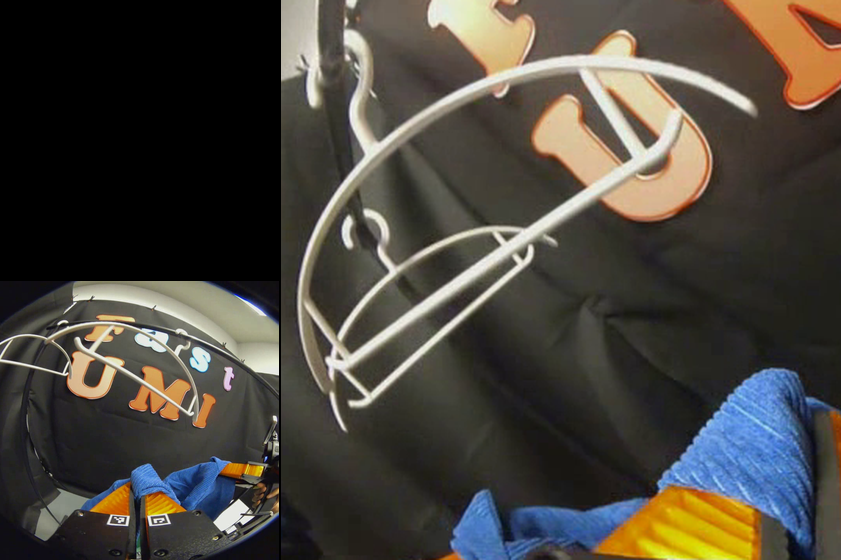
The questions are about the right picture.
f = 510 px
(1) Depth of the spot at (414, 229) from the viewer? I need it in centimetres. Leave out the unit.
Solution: 107.0
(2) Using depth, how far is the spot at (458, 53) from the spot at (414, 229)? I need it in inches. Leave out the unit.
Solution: 16.3
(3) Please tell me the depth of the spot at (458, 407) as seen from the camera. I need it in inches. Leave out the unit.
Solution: 43.7
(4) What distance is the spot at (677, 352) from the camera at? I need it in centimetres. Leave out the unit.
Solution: 99.4
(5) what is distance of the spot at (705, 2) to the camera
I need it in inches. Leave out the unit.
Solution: 22.3
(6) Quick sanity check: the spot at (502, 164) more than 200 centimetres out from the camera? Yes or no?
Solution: no
